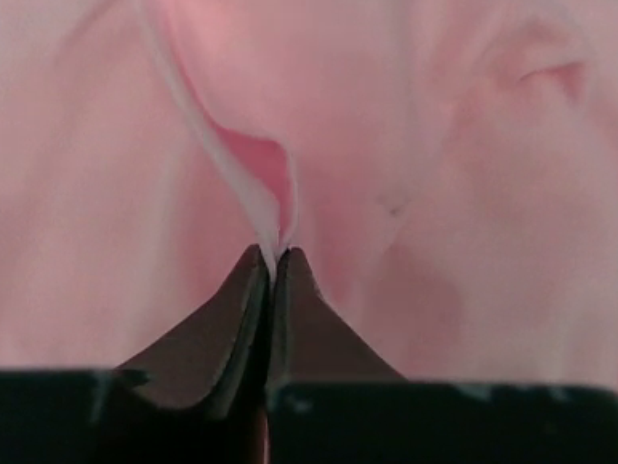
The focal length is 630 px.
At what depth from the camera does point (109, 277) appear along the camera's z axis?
207 millimetres

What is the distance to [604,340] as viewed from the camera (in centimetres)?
21.0

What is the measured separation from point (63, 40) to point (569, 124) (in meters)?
0.17

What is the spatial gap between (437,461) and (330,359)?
52mm

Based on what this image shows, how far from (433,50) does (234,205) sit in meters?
0.08

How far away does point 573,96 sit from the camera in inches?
8.26

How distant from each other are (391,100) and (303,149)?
3.3 cm

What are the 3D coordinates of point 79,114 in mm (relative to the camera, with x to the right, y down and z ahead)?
(-77, -39, 206)

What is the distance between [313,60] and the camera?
0.661 ft

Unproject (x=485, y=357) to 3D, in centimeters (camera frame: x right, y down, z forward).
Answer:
(5.7, 4.0, 20.6)

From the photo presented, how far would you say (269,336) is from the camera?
0.10 metres

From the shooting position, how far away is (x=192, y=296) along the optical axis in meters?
0.20

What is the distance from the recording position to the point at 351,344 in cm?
8.8

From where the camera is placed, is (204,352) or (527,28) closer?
(204,352)

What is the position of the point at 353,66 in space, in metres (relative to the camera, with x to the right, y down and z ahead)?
(0.014, -0.054, 0.202)

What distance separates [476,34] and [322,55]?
0.05 metres

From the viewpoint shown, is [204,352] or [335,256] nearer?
[204,352]

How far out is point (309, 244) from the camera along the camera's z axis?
201 millimetres

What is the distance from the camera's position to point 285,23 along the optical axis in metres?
0.20

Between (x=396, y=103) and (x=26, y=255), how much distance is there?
13.1 cm
